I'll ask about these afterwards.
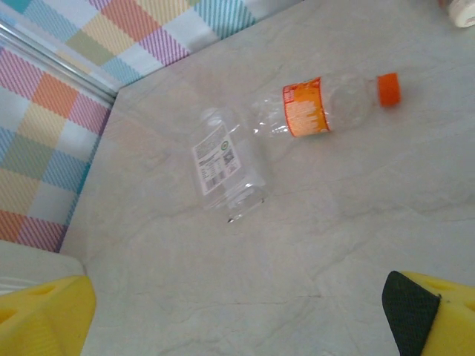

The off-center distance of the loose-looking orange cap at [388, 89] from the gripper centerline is 15 cm right.
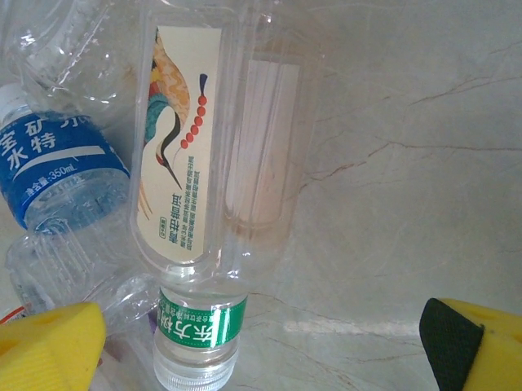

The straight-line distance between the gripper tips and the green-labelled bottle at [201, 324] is 5 cm.
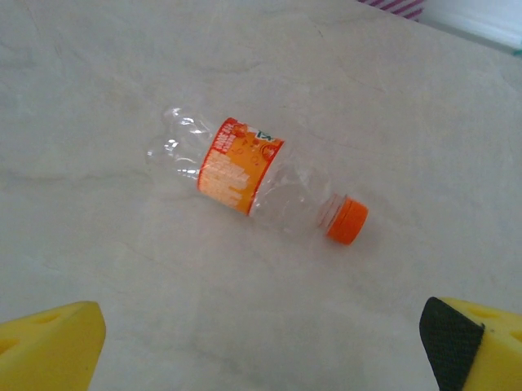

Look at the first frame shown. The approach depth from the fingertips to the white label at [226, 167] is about 25 cm.
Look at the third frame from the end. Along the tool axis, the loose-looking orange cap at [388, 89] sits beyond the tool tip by 22 cm.
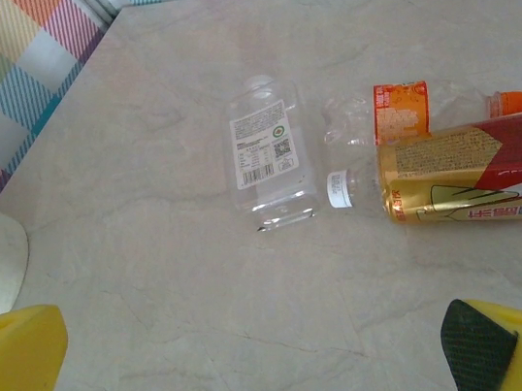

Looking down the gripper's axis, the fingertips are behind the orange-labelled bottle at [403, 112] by 23 cm.
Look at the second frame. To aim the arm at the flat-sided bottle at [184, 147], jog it 3 cm left and 4 cm up.
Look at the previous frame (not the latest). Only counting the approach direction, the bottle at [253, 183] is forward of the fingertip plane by 12 cm.
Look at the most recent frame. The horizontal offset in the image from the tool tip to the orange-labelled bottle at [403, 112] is 12 cm right.
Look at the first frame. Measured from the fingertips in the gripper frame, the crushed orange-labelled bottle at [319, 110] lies 9 cm right, 0 cm up and 23 cm forward.
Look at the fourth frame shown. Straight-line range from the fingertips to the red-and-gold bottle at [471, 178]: 22 cm.
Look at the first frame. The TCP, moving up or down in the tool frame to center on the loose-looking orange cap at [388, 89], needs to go 3 cm up.
